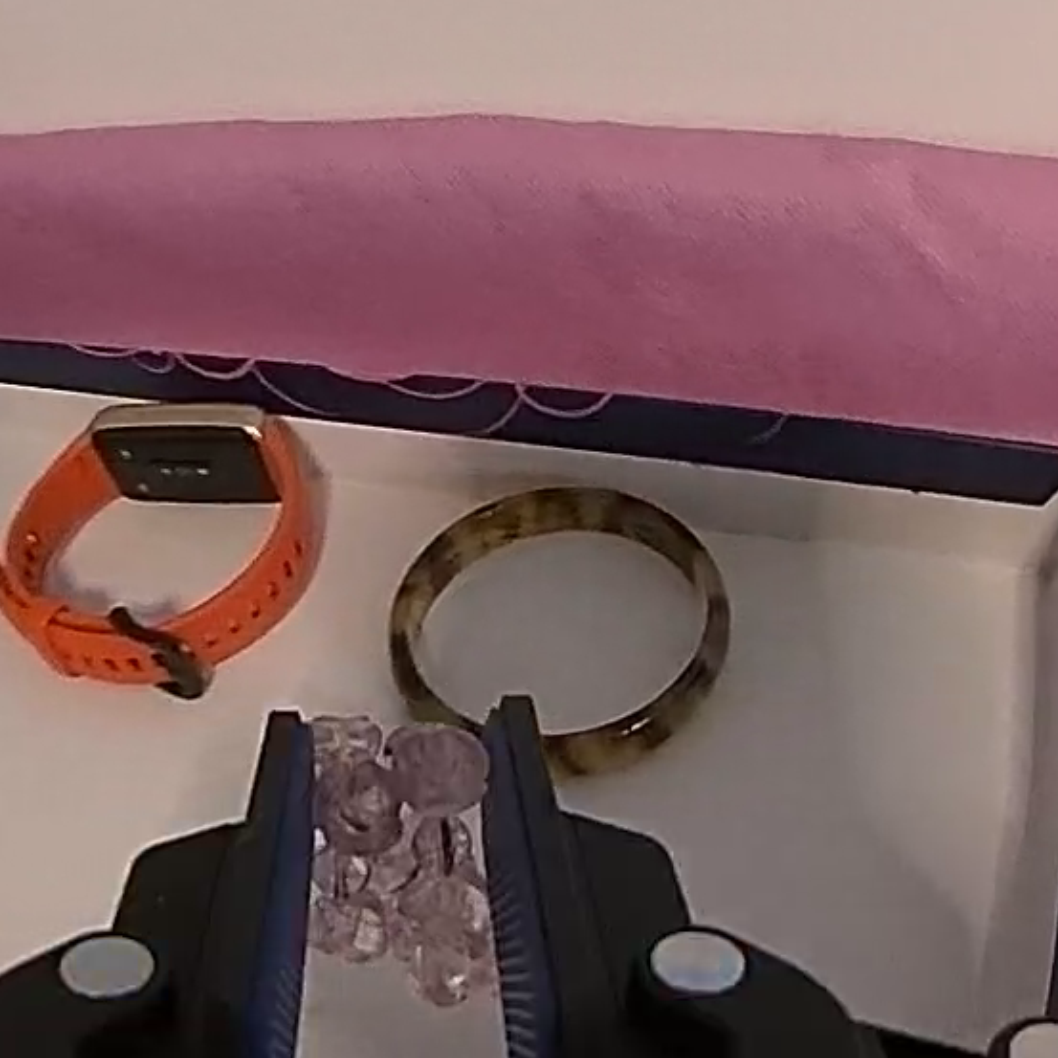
The orange watch near <144, 450> has a depth from the camera of ten inches.
Measured across, the orange watch near <144, 450> comes to three inches.
